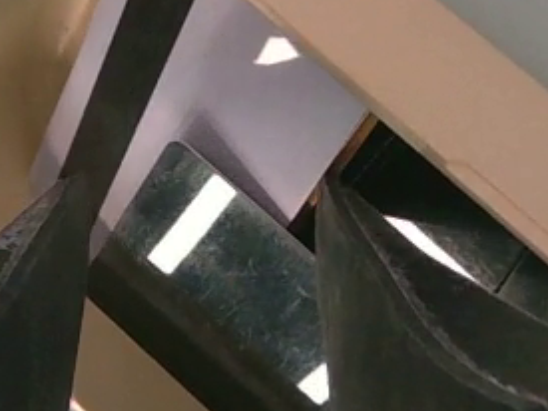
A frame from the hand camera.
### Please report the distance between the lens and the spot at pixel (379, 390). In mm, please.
100mm

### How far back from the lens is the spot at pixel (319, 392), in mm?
170mm

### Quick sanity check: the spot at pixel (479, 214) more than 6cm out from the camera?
yes

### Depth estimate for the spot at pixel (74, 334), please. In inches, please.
5.2in

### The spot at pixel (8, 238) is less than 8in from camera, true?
yes

